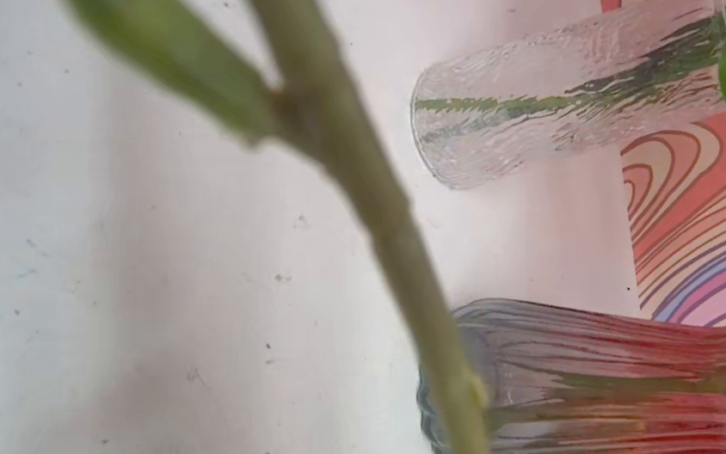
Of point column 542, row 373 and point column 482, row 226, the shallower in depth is point column 542, row 373.
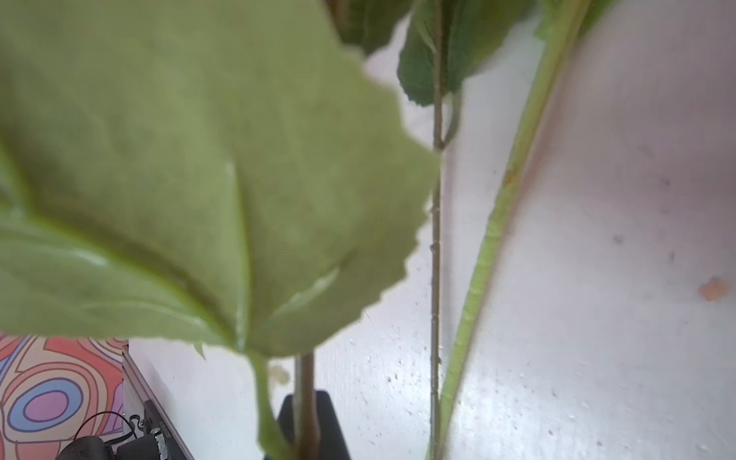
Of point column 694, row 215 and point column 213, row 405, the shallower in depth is point column 694, row 215.
